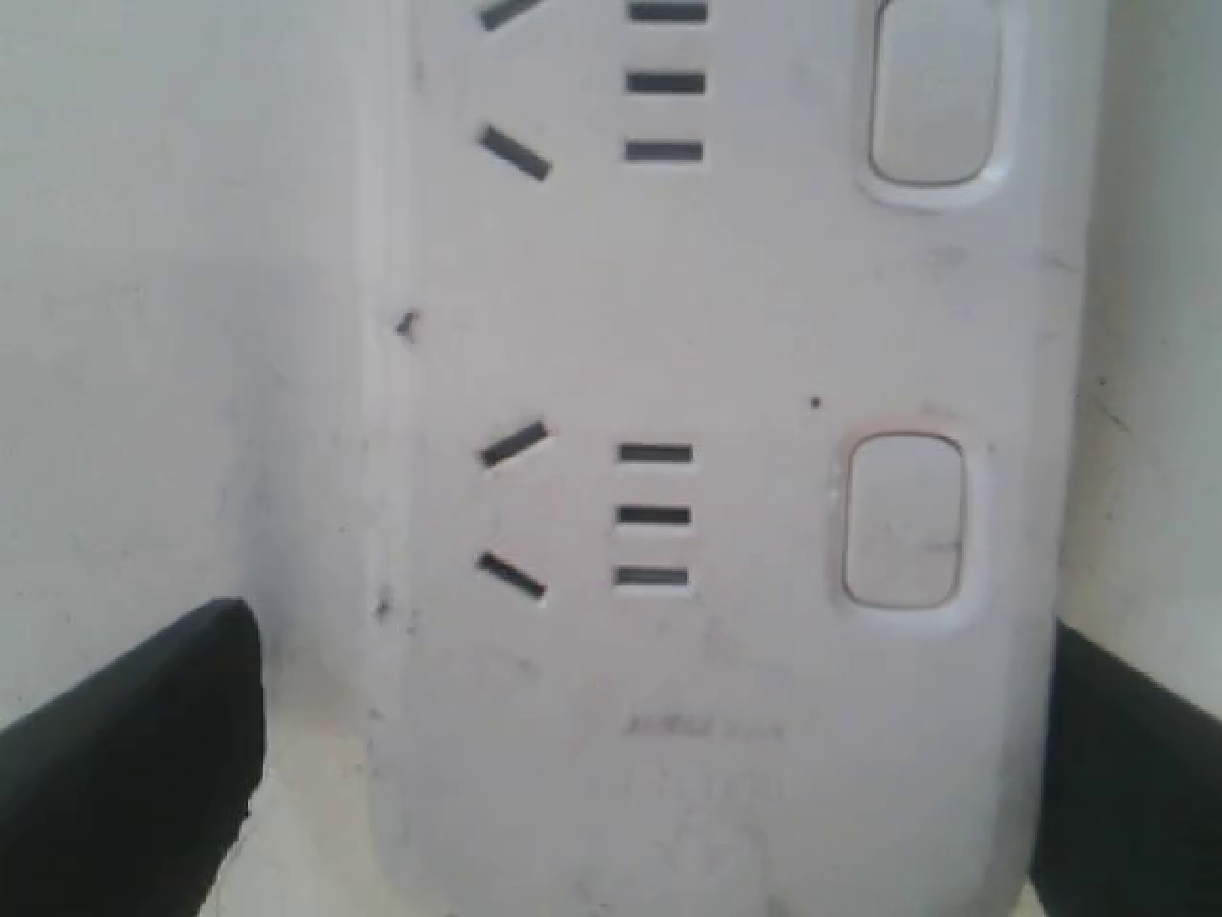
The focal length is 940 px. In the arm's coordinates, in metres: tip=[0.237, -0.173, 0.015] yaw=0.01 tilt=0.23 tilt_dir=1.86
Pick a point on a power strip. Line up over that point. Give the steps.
Power strip: pixel (722, 268)
Where the gripper would land: (620, 667)
Offset right in the image ≈ 0.010 m
Offset up in the image ≈ 0.050 m
Image right, in the arm's axes = (cos(yaw), sin(yaw)) = (cos(0.01), sin(0.01)) = (1.000, 0.010)
Image up, in the arm's axes = (-sin(yaw), cos(yaw)) = (-0.010, 1.000)
Move = offset right · image right + offset up · image up = 0.010 · (1.000, 0.010) + 0.050 · (-0.010, 1.000) = (0.009, 0.050) m
Target = tip + move = (0.237, -0.173) + (0.009, 0.050) = (0.246, -0.123) m
Length of the move = √(0.009² + 0.050²) = 0.051 m
Lined up to begin with (within 0.02 m)? 0.051 ≥ 0.02, so no
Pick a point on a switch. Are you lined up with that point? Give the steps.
Switch: pixel (905, 476)
Where the gripper would land: (620, 667)
Offset right in the image ≈ 0.028 m
Offset up in the image ≈ 0.031 m
Image right, in the arm's axes = (cos(yaw), sin(yaw)) = (cos(0.01), sin(0.01)) = (1.000, 0.010)
Image up, in the arm's axes = (-sin(yaw), cos(yaw)) = (-0.010, 1.000)
Move = offset right · image right + offset up · image up = 0.028 · (1.000, 0.010) + 0.031 · (-0.010, 1.000) = (0.028, 0.031) m
Target = tip + move = (0.237, -0.173) + (0.028, 0.031) = (0.265, -0.142) m
Length of the move = √(0.028² + 0.031²) = 0.042 m
Lined up (within 0.02 m)? 0.042 ≥ 0.02, so no
